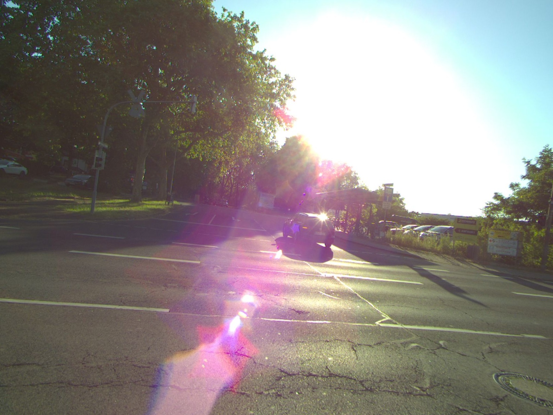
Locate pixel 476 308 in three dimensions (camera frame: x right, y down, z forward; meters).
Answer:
(4.27, 2.07, 7.05)

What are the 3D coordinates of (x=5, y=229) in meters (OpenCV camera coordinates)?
(-8.02, 0.65, 10.51)

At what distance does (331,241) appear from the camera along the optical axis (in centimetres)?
1512

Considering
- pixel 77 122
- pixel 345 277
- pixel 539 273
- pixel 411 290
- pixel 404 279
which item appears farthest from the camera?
pixel 77 122

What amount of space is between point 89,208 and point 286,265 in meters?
14.3

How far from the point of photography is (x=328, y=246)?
49.7ft

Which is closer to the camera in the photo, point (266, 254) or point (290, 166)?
point (266, 254)

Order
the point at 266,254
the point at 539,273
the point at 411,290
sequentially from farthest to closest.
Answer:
the point at 539,273, the point at 266,254, the point at 411,290

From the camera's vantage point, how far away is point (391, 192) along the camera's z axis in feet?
71.6

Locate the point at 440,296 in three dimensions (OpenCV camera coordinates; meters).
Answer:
(3.94, 2.04, 7.93)

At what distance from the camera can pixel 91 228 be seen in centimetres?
1349

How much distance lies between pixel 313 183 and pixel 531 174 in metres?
36.5

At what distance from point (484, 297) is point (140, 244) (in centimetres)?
972

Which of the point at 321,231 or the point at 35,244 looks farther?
the point at 321,231

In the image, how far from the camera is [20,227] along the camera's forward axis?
37.7ft

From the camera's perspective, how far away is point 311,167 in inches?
2183

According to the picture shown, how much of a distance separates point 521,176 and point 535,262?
5994 mm

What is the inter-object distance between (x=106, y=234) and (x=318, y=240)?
831 centimetres

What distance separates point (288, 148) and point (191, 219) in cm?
3690

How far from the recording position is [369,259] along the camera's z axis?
13561 mm

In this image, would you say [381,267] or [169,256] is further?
[381,267]

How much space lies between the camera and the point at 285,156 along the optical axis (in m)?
55.0

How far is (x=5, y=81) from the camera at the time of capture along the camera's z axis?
1976cm
